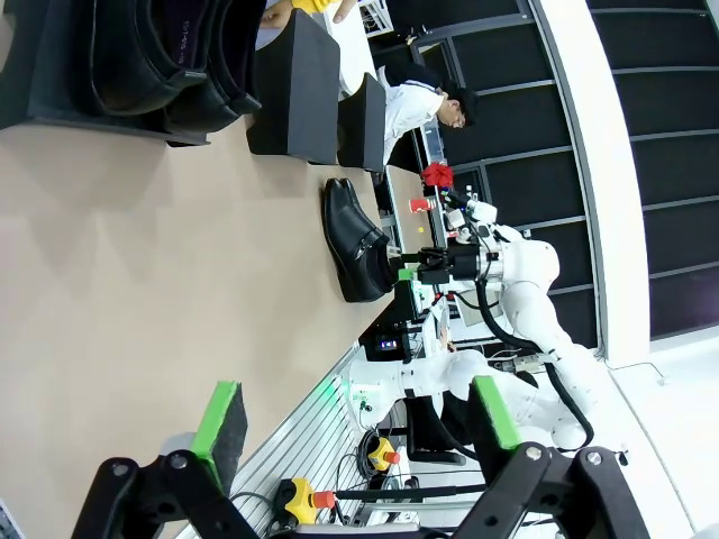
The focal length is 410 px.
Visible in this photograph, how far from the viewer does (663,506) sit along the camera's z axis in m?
1.901

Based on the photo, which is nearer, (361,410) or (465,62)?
(361,410)

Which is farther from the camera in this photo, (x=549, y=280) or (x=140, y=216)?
(x=549, y=280)

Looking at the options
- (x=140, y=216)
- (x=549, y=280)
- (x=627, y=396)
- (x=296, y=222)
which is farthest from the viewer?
(x=627, y=396)

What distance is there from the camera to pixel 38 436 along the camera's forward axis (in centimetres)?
21.8

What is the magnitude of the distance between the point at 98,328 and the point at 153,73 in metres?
0.215

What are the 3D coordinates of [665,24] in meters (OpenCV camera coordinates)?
(3.525, -2.892, 3.030)

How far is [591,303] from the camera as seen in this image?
427.2 centimetres

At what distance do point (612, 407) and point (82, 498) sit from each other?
4.153 metres

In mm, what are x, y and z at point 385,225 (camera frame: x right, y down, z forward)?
(146, -274, 2197)

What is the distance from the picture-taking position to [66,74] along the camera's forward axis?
213 mm

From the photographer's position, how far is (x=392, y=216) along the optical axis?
2.106m

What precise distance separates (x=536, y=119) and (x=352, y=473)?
14.366ft

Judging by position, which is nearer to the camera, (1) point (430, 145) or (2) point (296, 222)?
(2) point (296, 222)

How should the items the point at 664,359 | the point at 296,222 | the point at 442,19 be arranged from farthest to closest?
the point at 442,19, the point at 664,359, the point at 296,222

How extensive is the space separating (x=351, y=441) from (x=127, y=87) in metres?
1.071

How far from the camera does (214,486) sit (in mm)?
90

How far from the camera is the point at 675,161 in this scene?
136.31 inches

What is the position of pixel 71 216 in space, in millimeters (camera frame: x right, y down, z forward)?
(-243, -50, 283)

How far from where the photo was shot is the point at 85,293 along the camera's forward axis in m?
0.290

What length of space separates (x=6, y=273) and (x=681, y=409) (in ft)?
14.142

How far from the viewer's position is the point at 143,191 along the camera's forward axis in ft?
1.217

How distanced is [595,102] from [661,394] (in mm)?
3139
